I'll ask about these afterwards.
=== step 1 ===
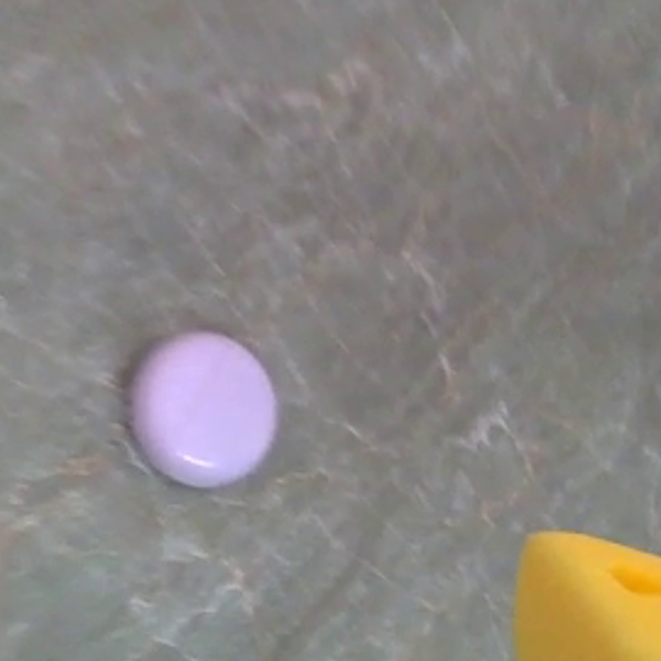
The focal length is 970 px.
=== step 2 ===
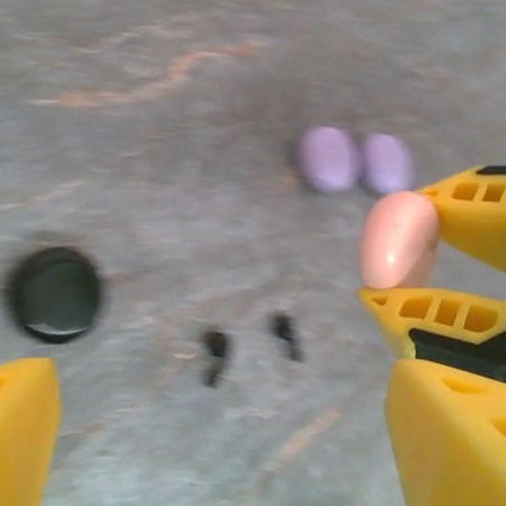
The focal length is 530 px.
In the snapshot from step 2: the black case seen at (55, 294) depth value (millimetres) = 262
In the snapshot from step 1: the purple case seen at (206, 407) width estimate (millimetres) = 49
